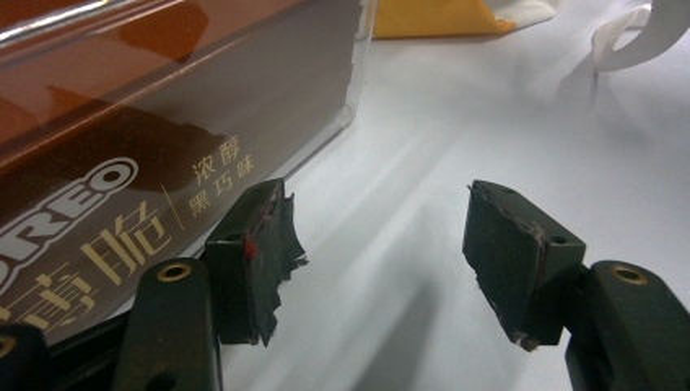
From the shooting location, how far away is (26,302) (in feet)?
0.230

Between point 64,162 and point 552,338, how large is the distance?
9.9cm

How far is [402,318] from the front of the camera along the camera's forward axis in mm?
111

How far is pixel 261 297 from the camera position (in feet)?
0.238

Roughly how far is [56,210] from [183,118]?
30mm

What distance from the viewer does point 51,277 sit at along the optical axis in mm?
72

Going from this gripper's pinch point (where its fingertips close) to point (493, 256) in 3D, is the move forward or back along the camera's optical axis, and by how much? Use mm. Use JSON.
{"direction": "back", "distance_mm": 32}

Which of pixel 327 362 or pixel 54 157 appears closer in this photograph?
pixel 54 157

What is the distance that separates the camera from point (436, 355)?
0.348 ft

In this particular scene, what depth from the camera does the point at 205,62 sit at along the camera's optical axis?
77 millimetres

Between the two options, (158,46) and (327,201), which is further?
(327,201)

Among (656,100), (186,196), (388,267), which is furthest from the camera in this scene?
(656,100)

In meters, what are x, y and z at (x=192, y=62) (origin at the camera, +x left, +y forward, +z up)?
(0.032, 0.074, 0.028)

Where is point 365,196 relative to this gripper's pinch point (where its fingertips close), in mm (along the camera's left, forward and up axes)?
(2, 23, 7)

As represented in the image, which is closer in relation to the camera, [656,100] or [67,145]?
[67,145]

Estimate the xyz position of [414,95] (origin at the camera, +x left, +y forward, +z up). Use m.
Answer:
(-0.034, 0.174, 0.050)

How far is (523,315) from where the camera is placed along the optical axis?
0.234ft

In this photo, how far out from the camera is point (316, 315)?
0.356 ft

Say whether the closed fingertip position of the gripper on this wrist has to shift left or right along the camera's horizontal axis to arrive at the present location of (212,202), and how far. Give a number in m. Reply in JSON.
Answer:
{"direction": "left", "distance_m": 0.049}

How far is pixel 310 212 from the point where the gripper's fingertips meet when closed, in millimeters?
27

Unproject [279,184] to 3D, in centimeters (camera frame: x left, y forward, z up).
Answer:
(1.8, 9.7, 0.3)

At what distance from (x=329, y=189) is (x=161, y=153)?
0.220ft

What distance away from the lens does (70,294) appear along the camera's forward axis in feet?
0.256

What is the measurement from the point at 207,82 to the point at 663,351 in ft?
0.309

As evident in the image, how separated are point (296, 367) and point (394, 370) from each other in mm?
28

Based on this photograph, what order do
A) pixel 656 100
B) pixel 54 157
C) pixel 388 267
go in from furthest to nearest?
pixel 656 100 > pixel 388 267 > pixel 54 157

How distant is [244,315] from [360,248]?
6.1 centimetres
